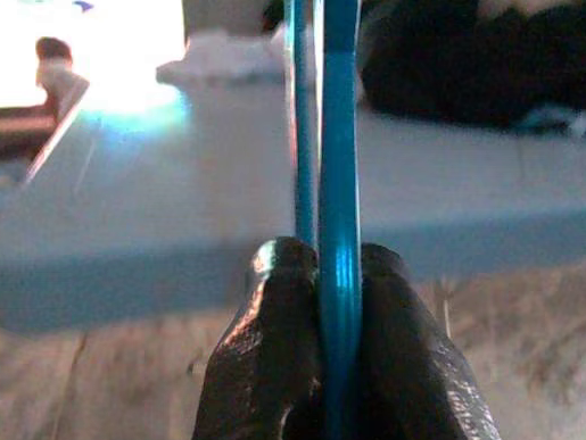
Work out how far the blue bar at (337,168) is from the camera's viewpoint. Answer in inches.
2.9

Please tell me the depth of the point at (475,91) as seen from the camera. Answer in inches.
16.8

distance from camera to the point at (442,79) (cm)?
43.5

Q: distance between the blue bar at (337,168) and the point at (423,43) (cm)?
41.8

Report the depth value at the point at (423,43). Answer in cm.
44.2

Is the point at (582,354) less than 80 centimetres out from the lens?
no

